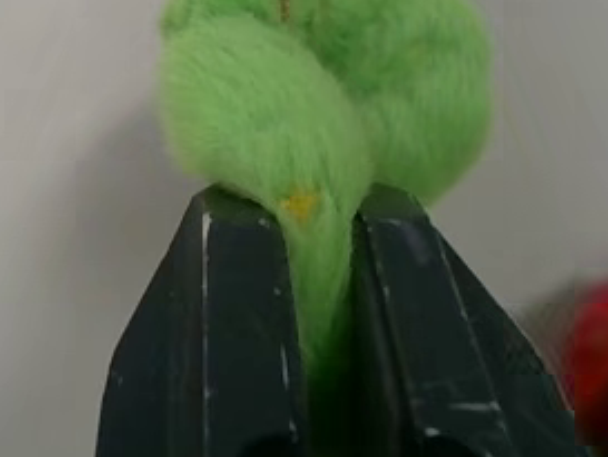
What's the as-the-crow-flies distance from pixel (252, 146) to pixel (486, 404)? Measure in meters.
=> 0.032 meters.
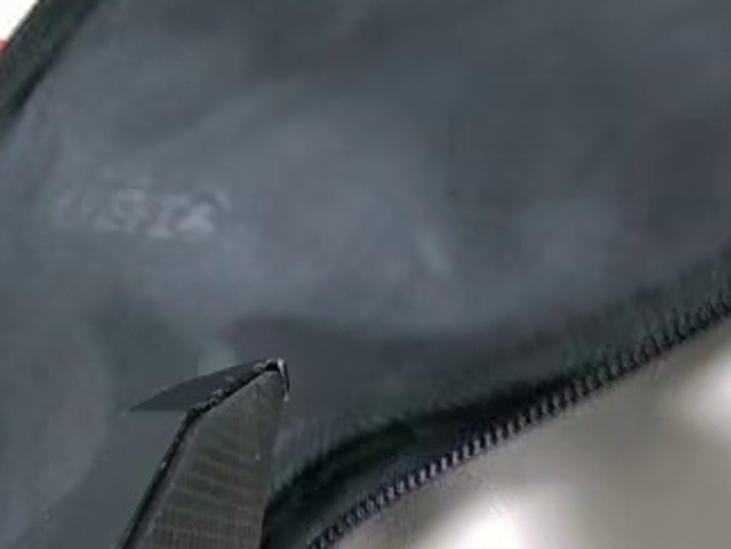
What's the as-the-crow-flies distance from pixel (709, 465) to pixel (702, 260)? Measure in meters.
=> 0.027 meters.
